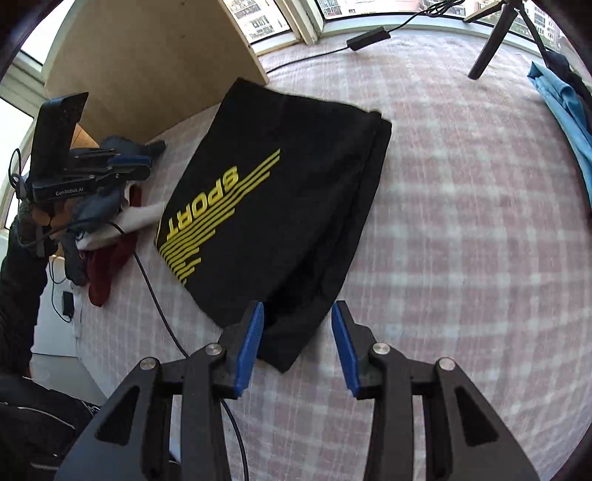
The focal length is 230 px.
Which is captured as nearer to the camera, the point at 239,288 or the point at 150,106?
the point at 239,288

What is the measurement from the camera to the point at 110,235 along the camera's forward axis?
0.300m

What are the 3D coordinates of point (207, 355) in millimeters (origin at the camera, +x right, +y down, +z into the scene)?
(-33, 40, 72)

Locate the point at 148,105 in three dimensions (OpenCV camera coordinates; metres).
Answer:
(-0.315, -0.299, 0.332)

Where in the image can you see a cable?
(154, 298)

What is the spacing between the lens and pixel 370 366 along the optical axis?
72 millimetres

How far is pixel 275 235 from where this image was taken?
204mm

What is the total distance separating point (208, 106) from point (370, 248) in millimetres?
392

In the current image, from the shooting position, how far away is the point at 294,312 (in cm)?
18.8

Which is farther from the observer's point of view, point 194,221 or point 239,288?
point 194,221

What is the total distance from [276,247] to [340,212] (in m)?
0.064

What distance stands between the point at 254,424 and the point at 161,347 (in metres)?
0.170

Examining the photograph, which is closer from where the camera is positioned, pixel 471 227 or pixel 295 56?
pixel 471 227

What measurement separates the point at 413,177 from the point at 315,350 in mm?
177

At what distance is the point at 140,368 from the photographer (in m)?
0.061

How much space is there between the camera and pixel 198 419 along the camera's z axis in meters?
0.044

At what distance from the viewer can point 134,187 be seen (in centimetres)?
35.3

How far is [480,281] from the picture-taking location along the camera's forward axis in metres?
0.140
